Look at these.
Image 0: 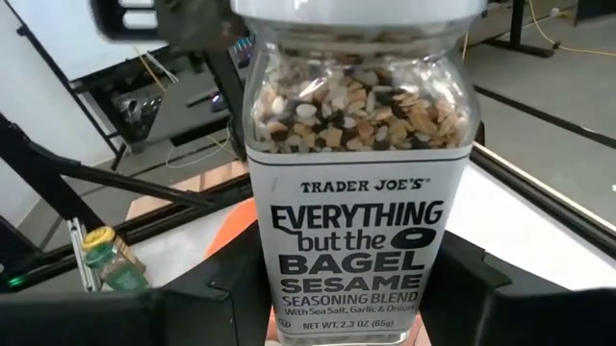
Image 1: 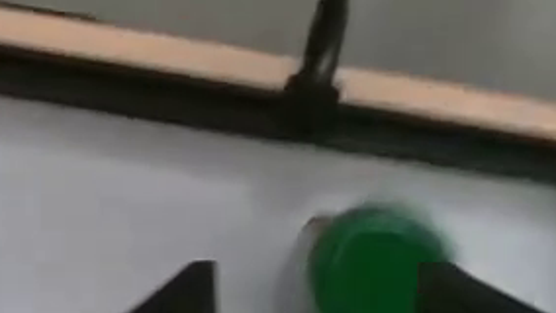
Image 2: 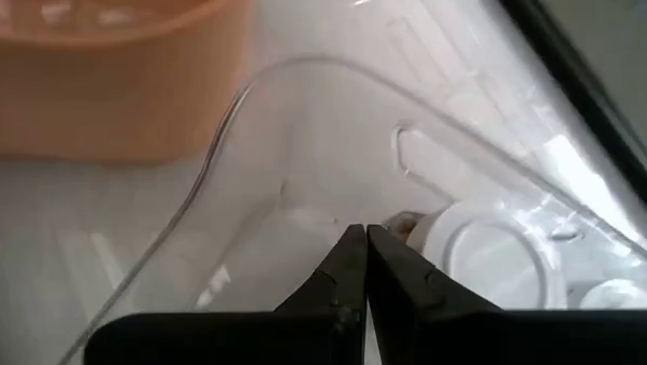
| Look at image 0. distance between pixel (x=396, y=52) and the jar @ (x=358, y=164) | 21 millimetres. |
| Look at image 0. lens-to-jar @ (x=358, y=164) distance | 59 millimetres. |
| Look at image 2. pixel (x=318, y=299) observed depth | 61 millimetres. |
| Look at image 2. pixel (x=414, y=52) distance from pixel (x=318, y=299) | 233 millimetres. |
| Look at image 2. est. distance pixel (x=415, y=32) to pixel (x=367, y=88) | 68 millimetres. |
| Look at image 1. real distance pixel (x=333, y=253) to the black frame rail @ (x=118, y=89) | 149 millimetres. |
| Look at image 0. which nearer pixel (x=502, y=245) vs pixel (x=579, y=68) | Pixel (x=502, y=245). |
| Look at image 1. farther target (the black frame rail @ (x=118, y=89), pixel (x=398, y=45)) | Pixel (x=398, y=45). |
